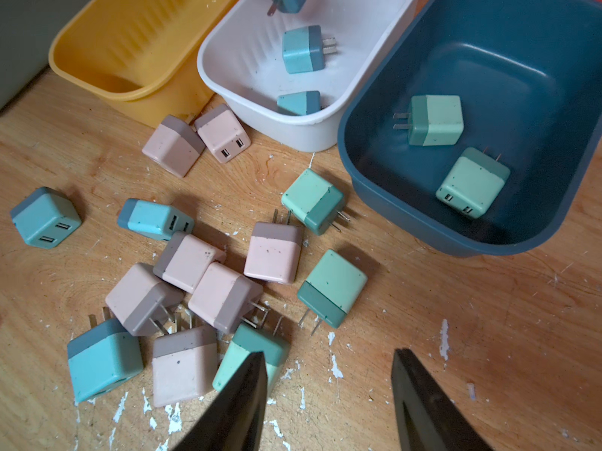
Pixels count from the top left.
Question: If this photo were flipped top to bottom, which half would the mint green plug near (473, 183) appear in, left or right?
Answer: right

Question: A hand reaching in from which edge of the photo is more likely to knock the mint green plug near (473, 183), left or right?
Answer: right

